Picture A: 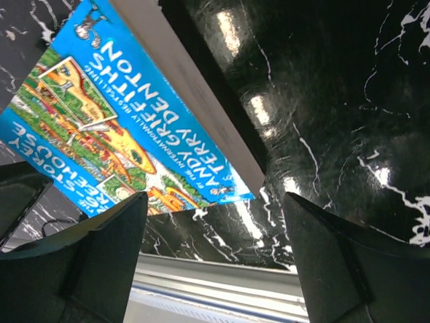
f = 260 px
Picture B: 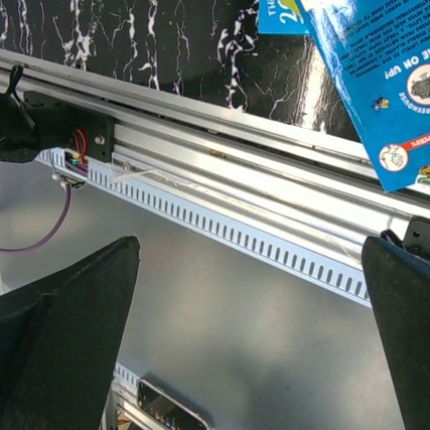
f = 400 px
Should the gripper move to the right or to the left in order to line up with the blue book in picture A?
Left
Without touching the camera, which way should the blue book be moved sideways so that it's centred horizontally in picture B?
Left
